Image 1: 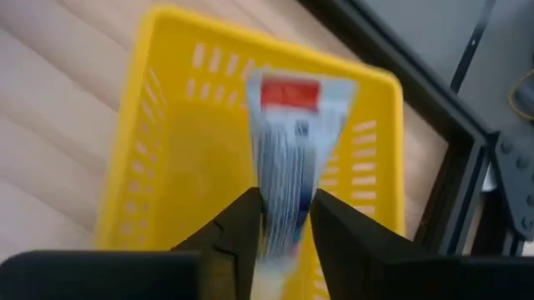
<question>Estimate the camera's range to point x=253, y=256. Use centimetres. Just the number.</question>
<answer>8.5</answer>
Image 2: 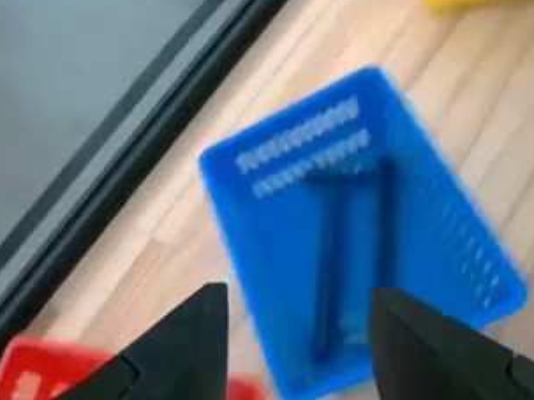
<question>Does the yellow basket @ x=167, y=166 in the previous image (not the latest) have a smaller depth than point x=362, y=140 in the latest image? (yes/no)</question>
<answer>yes</answer>
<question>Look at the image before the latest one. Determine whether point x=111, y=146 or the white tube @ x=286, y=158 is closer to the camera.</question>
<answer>white tube @ x=286, y=158</answer>
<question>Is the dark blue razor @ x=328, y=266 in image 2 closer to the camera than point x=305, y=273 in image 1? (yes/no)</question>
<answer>no</answer>
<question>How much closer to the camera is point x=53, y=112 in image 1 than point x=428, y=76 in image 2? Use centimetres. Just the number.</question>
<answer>24.6</answer>
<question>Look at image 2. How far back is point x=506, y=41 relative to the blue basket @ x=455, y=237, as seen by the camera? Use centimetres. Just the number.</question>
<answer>8.0</answer>
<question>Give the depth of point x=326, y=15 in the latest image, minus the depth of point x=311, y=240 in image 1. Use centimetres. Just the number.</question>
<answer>27.7</answer>
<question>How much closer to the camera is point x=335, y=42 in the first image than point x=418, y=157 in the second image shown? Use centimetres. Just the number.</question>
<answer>10.4</answer>
